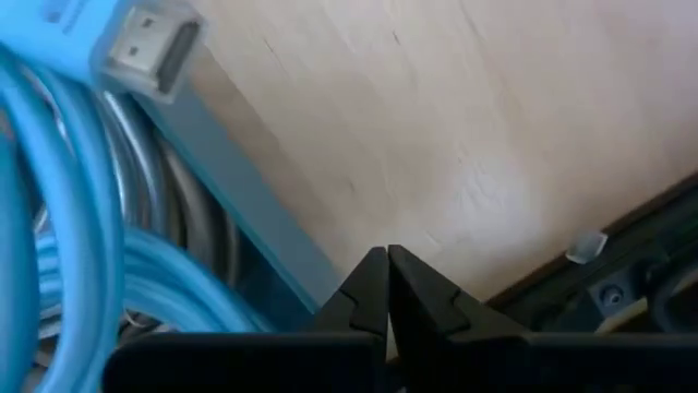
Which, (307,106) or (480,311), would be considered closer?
(480,311)

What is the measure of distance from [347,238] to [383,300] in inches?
4.20

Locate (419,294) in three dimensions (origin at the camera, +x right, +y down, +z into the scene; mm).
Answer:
(14, 19, 72)

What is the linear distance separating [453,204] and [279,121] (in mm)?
91

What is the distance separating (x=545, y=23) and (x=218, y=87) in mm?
144

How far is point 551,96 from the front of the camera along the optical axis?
159 millimetres

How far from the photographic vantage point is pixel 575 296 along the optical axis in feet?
0.545

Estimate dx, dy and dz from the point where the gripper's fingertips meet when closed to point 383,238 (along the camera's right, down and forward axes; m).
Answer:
(0.006, 0.001, 0.067)

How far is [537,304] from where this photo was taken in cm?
17.0

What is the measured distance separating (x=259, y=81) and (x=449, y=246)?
0.393 ft

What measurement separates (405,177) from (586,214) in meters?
0.094

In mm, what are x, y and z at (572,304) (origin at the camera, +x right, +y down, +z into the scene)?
(105, 50, 166)

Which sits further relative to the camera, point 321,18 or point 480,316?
point 321,18

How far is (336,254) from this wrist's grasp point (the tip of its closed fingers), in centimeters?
7.1

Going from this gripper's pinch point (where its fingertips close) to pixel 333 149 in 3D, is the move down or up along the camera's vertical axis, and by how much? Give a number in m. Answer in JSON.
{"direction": "up", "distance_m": 0.041}

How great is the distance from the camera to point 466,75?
0.155 metres

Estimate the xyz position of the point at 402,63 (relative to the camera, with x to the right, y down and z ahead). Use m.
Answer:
(0.023, -0.059, 0.153)

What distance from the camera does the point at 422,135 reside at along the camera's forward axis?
0.531 feet

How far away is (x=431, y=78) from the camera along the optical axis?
155 mm

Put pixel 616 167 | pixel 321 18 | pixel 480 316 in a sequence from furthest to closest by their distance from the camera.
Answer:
pixel 616 167 > pixel 321 18 > pixel 480 316

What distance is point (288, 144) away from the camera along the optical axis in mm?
161

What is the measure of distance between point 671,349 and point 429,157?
0.444 ft

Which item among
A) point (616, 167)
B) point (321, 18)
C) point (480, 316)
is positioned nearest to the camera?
point (480, 316)

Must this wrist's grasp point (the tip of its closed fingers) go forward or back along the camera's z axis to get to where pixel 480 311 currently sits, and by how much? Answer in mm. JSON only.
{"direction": "back", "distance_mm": 45}

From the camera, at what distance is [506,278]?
0.184 m

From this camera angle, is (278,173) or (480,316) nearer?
(480,316)

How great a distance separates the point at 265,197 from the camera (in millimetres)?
166
